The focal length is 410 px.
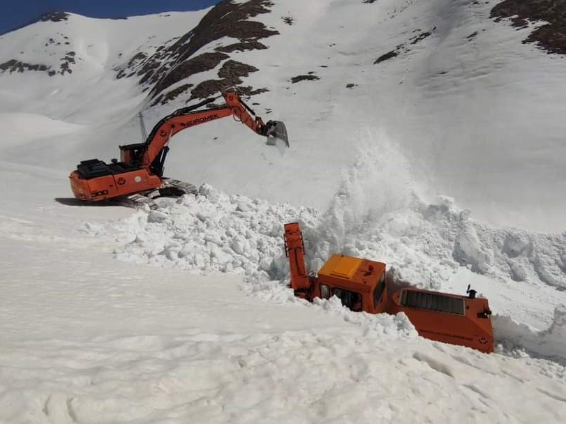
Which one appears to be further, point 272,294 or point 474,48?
point 474,48

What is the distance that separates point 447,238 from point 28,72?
84453 millimetres

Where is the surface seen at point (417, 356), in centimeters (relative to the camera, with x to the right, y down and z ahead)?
(165, 176, 486)

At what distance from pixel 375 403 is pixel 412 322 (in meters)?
2.91

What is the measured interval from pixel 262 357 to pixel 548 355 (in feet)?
16.3

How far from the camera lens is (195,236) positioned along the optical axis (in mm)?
9226

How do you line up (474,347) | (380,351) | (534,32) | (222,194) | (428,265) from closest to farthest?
1. (380,351)
2. (474,347)
3. (428,265)
4. (222,194)
5. (534,32)

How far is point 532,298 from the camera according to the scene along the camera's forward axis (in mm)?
7687

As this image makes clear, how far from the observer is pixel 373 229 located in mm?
9218

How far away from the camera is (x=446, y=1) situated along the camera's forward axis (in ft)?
110

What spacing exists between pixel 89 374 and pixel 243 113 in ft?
33.9

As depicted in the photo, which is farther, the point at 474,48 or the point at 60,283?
the point at 474,48

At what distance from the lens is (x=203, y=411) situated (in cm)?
346

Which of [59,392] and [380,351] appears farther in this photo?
[380,351]

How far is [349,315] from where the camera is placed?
20.2ft

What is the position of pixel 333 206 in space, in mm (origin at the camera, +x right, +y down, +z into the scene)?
(1157, -118, 9237)

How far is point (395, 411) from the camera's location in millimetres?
3717

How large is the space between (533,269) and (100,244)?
9.28 m

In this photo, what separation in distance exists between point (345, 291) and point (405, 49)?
28.1m

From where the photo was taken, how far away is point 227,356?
4.33 metres

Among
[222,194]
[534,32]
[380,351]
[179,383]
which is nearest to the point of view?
[179,383]

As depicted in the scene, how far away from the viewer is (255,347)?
461 cm

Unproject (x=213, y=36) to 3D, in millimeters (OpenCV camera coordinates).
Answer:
(-6995, -17962, 42308)
